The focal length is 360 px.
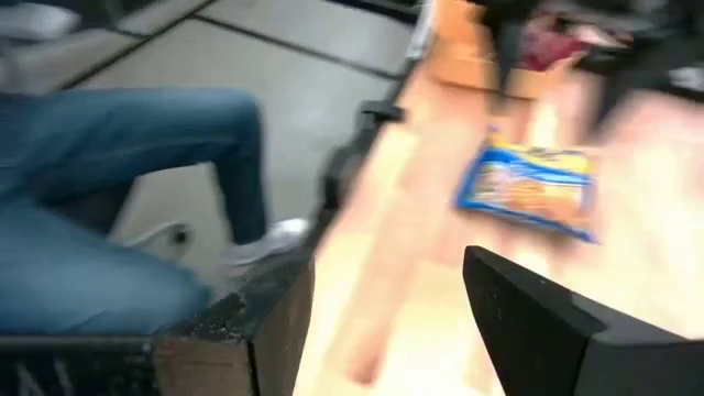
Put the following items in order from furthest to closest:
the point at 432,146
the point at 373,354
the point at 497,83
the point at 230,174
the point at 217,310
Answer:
1. the point at 230,174
2. the point at 432,146
3. the point at 373,354
4. the point at 497,83
5. the point at 217,310

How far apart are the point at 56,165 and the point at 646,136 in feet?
3.00

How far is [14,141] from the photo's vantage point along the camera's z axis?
528mm

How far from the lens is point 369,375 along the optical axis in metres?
0.28

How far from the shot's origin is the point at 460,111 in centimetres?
50.3

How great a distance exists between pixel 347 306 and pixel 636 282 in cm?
29.8

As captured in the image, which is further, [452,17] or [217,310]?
[452,17]

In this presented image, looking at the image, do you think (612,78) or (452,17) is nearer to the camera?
(612,78)

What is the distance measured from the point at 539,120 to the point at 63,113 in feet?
2.47

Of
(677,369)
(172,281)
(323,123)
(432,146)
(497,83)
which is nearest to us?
(677,369)

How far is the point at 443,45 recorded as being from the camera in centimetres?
49.4

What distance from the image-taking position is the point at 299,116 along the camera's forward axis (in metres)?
1.71

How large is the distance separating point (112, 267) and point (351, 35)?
6.782 feet

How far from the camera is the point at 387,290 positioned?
33.0 centimetres

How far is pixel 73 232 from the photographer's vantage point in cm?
52.0

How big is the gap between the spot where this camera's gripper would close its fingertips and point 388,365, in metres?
0.22

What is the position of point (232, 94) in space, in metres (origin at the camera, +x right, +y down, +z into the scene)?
(-0.255, -0.225, 0.750)

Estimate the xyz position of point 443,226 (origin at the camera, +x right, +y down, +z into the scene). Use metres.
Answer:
(0.097, 0.027, 0.380)

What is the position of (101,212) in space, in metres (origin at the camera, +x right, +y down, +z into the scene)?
(-0.496, 0.024, 0.694)

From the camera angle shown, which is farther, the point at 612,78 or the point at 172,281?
the point at 172,281

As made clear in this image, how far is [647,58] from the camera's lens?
0.22 metres

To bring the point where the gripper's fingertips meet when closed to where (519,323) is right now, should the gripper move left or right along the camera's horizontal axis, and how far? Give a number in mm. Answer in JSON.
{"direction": "right", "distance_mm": 25}

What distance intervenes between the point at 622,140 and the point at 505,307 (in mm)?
551

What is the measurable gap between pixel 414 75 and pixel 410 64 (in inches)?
1.13

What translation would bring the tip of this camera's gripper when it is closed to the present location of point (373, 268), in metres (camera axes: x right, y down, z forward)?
(0.009, 0.047, 0.233)

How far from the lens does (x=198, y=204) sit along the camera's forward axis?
130.2cm

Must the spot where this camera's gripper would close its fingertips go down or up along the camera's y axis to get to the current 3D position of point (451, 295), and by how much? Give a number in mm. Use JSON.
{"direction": "down", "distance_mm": 70}
